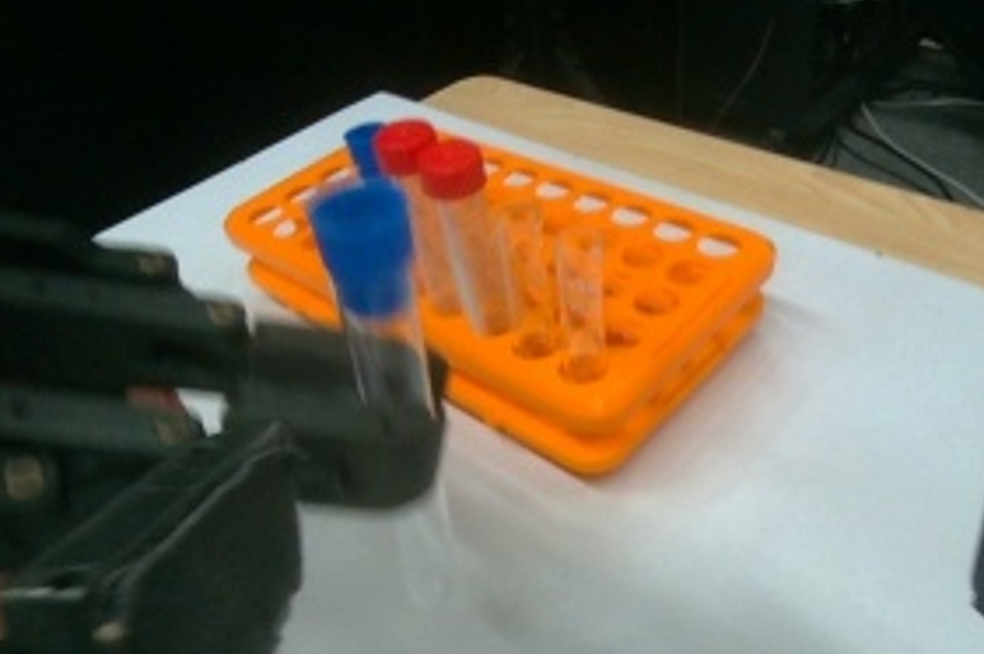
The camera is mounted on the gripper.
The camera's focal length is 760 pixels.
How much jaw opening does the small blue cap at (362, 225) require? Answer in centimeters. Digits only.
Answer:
1.3
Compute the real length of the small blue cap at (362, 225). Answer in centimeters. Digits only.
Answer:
2.1
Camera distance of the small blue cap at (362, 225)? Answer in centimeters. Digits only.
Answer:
11.6
